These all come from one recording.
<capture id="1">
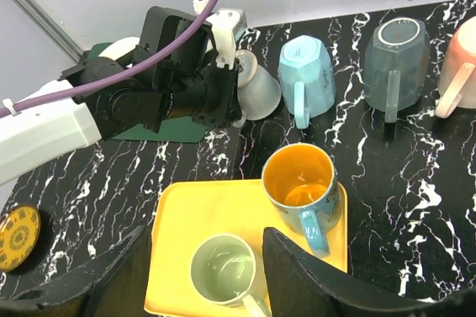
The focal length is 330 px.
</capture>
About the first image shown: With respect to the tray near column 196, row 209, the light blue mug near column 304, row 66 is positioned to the right in the frame.
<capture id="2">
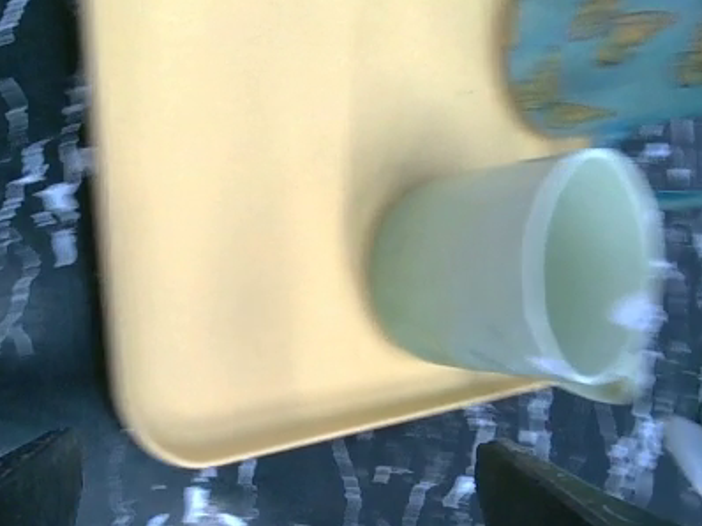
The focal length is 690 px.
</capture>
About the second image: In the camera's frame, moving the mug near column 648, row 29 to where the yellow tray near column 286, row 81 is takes 6 inches to the left, 1 inch down and 0 inches back.
